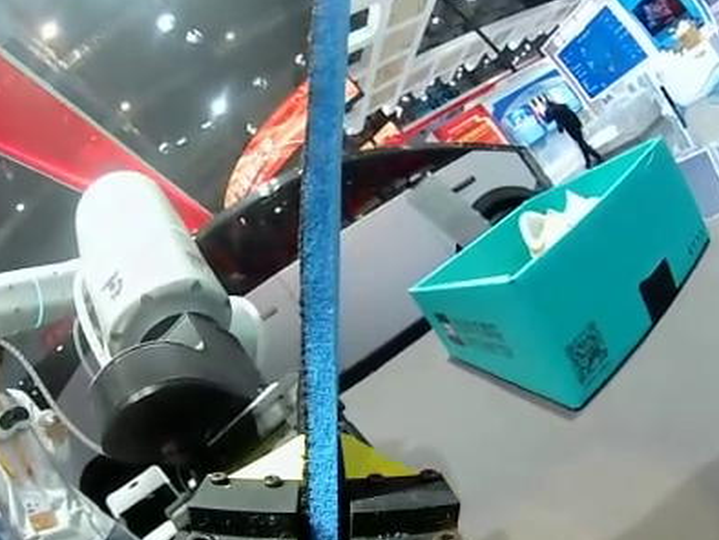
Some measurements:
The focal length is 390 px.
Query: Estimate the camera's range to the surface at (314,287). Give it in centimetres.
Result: 7.8 cm.
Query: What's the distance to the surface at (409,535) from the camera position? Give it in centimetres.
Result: 6.8 cm or so.
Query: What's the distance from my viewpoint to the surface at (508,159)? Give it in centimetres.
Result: 278.1 cm from the camera.
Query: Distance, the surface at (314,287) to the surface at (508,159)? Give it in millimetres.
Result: Estimated: 3072 mm.
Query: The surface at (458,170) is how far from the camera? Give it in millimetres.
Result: Close to 2713 mm.
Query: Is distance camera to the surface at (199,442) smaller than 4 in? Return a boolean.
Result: false
